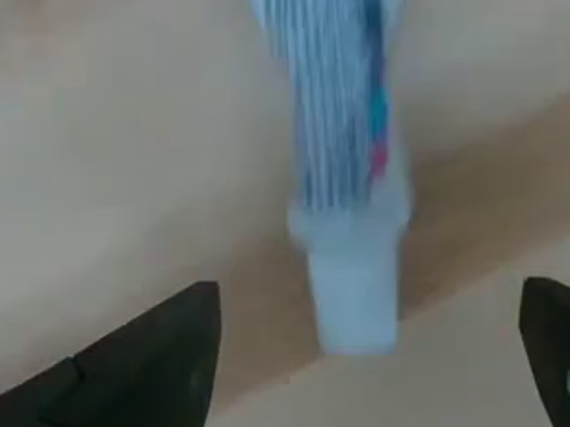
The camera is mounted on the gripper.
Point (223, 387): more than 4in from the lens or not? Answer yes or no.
Yes
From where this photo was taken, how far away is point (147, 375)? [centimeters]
The camera is separated from point (147, 375) by 7.4cm.
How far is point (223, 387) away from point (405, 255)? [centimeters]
The straight-line distance between point (223, 387) and point (405, 255) is 5.0cm.
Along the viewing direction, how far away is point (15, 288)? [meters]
Point (15, 288) lies at roughly 0.140m from the camera.
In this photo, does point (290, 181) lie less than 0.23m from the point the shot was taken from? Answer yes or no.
Yes
